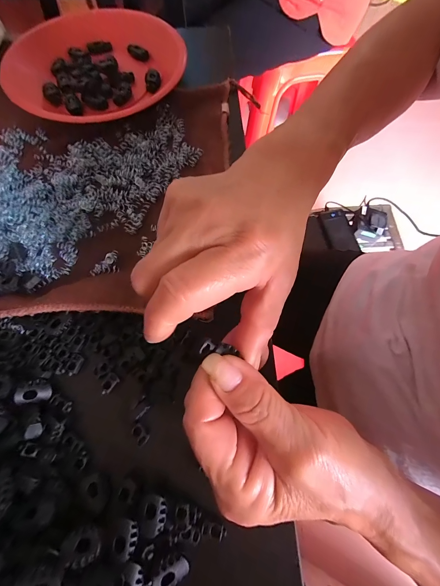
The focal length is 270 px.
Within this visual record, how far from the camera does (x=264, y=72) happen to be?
77.1 centimetres

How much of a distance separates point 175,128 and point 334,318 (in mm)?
292

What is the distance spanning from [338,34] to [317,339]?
2.813ft

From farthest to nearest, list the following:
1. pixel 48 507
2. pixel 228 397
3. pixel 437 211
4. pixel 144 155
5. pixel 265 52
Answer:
pixel 437 211
pixel 265 52
pixel 144 155
pixel 48 507
pixel 228 397

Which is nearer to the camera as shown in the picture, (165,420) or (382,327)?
(165,420)

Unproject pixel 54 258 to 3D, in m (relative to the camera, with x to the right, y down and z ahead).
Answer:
(-0.143, -0.031, 0.232)

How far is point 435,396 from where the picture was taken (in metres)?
0.232

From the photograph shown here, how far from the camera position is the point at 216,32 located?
0.649 m

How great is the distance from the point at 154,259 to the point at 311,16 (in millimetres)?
879

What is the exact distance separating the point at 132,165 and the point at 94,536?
0.282 meters

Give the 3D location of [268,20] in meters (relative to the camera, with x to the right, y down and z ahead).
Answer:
(0.125, -0.695, 0.635)

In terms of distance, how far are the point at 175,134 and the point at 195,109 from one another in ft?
0.132

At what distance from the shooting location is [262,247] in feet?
0.382

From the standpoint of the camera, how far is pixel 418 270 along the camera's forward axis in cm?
26.8

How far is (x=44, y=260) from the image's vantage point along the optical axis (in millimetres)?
230

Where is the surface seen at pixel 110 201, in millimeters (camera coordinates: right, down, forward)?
(-102, -87, 248)

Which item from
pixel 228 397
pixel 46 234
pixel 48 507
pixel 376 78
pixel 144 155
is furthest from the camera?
pixel 144 155

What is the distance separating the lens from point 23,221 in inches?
9.28

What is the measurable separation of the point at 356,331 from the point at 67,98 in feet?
1.343

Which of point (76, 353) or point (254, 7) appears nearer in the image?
point (76, 353)

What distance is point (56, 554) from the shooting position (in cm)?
15.4

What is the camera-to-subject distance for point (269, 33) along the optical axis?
657 millimetres

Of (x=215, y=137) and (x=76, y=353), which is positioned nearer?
(x=76, y=353)
